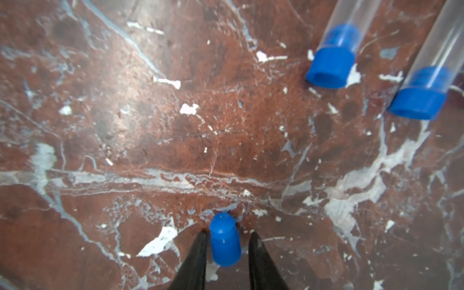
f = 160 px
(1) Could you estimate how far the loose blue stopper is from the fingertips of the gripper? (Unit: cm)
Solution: 0.9 cm
